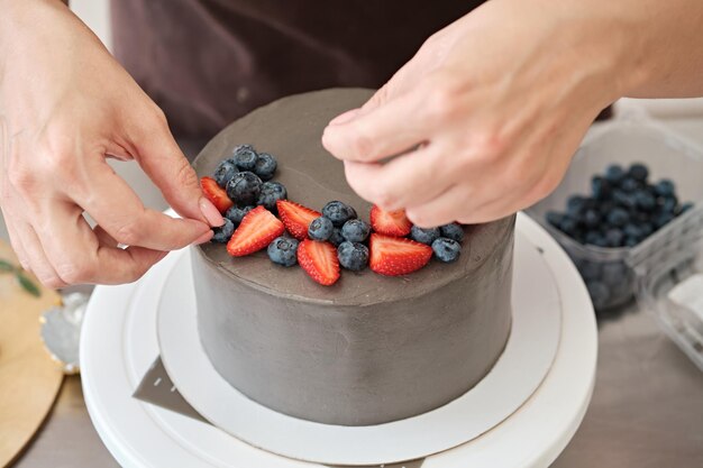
Input: Planning a pinch grasp on the chocolate frosted cake located at (355,314): how wide is it?
Output: About 15.8 centimetres
Input: Planning a pinch grasp on the halved strawberry located at (396,255): how wide is it?
Output: About 1.9 centimetres
Input: Sanity check: how long is the halved strawberry located at (396,255) really?
Output: About 2.9 centimetres
